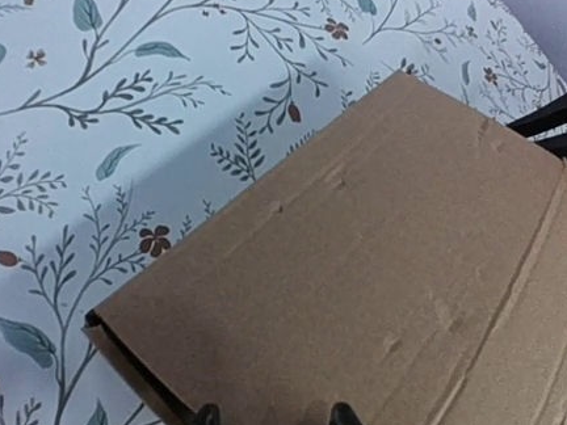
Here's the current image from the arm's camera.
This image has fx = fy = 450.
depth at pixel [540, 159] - 16.9 centimetres
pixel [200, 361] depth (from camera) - 11.0 centimetres
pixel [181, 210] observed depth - 19.1 centimetres
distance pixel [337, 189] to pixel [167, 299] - 6.7 centimetres
